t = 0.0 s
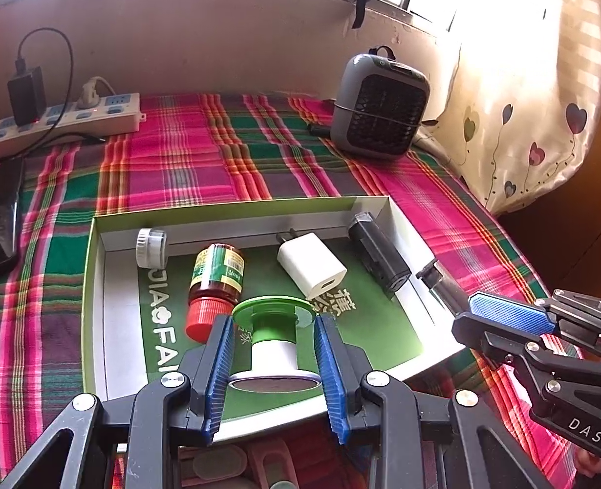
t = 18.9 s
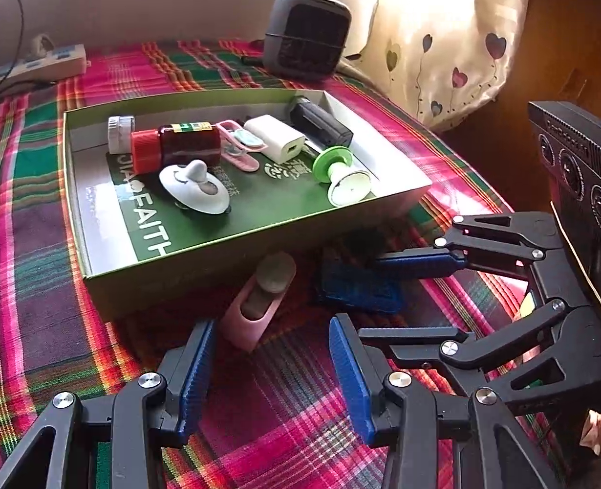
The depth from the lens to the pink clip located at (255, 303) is 131 mm.
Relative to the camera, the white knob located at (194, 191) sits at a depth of 148 mm.
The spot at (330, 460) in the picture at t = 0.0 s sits 139 mm from the camera.
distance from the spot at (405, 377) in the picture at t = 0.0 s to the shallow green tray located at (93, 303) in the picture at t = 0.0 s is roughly 182 mm
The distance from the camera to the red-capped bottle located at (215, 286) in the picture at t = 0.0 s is 159 mm.
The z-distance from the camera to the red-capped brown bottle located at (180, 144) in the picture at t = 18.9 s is 165 mm.
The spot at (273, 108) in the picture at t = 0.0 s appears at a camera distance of 423 mm.
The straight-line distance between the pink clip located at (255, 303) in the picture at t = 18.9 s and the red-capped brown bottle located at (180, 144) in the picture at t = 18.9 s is 108 mm.
